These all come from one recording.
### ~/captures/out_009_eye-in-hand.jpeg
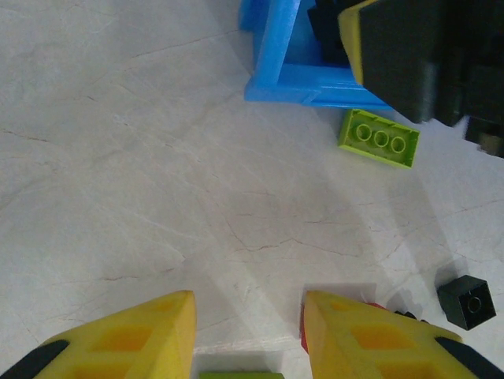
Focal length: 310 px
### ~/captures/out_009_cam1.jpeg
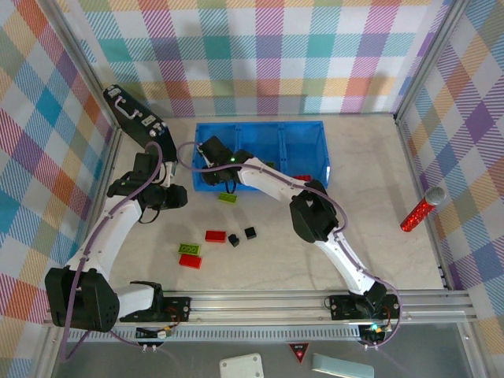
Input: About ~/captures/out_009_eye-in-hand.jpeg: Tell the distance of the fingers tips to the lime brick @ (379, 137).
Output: From the fingertips, the distance to the lime brick @ (379, 137) comes to 20.2 cm.
